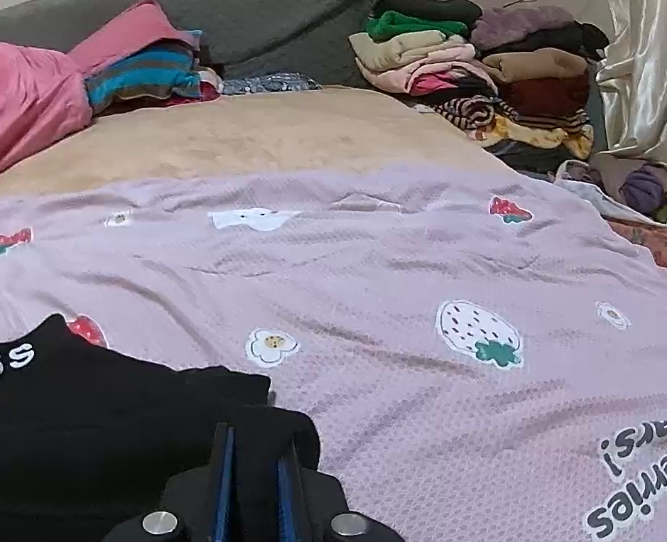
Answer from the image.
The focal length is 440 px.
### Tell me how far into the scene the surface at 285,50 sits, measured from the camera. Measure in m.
I'd estimate 1.699 metres.

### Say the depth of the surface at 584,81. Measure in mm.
1461 millimetres from the camera.

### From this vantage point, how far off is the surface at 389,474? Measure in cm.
It's roughly 19.3 centimetres from the lens.

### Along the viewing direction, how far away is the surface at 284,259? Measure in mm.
It's roughly 369 millimetres from the lens.

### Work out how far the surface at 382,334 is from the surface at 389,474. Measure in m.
About 0.110 metres.

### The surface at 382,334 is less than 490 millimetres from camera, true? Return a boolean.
true

